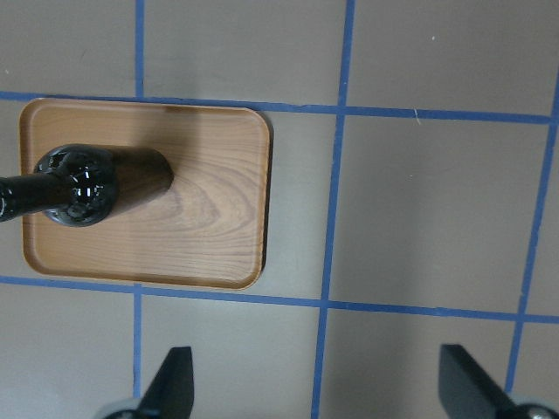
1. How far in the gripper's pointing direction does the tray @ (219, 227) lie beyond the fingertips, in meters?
Around 0.341m.
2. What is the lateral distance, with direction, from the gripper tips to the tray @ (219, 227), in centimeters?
9.0cm left.
